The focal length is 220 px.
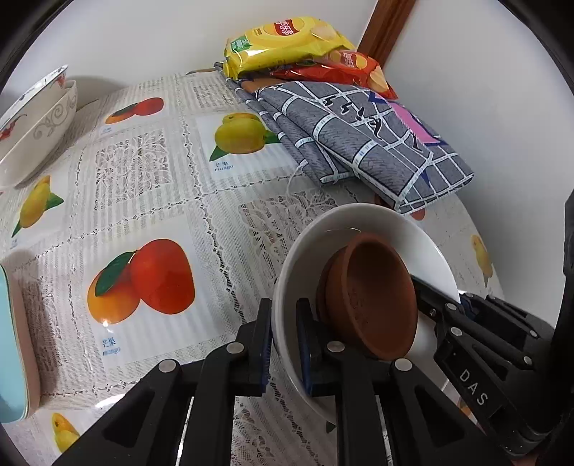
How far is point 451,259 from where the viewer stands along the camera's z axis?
7.68 inches

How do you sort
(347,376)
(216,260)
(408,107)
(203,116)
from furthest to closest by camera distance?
(408,107) > (203,116) > (216,260) > (347,376)

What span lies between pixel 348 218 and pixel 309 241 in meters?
0.029

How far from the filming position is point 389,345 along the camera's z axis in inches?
4.28

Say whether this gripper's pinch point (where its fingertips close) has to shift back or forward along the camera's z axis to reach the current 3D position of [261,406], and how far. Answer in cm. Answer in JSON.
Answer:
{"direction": "back", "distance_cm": 1.8}

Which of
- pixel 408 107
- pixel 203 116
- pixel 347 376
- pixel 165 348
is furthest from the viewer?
pixel 408 107

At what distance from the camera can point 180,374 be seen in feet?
0.203

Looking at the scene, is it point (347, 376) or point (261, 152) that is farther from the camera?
point (261, 152)

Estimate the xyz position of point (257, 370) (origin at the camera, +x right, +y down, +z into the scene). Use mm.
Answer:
(-9, 42, 68)

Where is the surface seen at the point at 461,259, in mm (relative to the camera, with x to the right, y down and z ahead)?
(212, 12, 199)

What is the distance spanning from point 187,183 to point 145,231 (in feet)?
0.174

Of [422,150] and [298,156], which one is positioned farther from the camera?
[422,150]

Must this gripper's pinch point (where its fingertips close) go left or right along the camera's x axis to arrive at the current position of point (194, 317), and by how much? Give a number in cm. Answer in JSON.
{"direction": "left", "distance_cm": 5.5}

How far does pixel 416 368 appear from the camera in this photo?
0.197ft

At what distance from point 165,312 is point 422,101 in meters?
0.569

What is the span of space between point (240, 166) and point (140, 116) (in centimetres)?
16.4

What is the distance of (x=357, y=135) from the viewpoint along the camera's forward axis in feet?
0.490

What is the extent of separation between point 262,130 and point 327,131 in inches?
3.33

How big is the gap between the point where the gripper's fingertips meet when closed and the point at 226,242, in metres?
0.059

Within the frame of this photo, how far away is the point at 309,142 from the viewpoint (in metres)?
0.177

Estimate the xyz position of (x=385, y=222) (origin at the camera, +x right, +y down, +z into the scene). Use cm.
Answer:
(6.3, -1.7, 12.6)

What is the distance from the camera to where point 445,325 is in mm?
93

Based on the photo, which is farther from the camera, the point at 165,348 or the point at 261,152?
the point at 261,152

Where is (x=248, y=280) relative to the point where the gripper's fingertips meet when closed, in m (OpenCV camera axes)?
(-0.023, -0.014, 0.014)

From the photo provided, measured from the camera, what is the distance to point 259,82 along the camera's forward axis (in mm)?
247

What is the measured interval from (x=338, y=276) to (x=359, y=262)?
37 mm

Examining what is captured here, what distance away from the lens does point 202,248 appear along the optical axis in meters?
0.146
